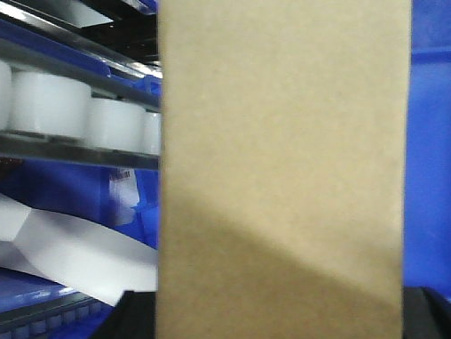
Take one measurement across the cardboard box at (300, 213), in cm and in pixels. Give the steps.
Actual size ≈ 4.5 cm
Edge pixels: (162, 212), (403, 214)
Size in pixels = √((403 − 162)² + (214 − 212)²) = 241 px
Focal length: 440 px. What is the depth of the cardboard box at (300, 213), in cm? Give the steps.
Depth = focal length × actual size / size in pixels = 440 × 4.5 / 241 = 8.2 cm
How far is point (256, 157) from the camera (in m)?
0.080
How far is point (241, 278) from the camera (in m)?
0.082
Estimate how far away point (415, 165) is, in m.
0.254
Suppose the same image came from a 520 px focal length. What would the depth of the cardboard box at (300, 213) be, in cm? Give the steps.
Depth = focal length × actual size / size in pixels = 520 × 4.5 / 241 = 9.7 cm
